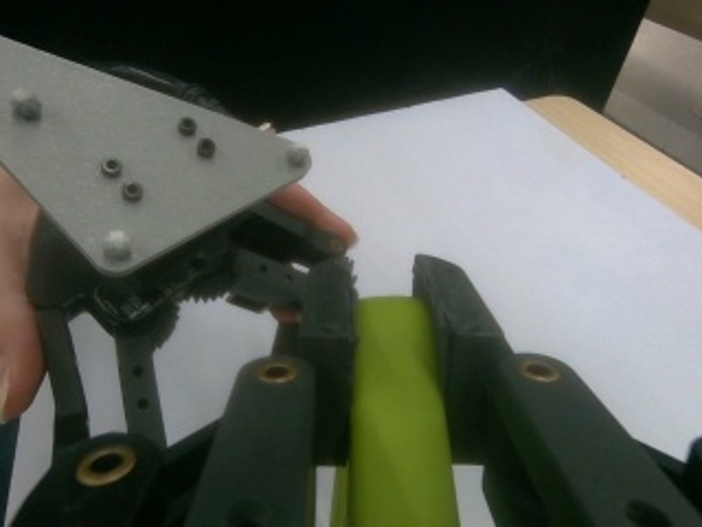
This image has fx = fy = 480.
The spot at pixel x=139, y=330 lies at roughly 0.15 m from the camera.
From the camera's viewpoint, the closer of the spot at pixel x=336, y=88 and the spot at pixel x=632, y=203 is the spot at pixel x=632, y=203.
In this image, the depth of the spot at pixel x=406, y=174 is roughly 0.44 m.
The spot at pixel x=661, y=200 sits 0.44 m from the camera.
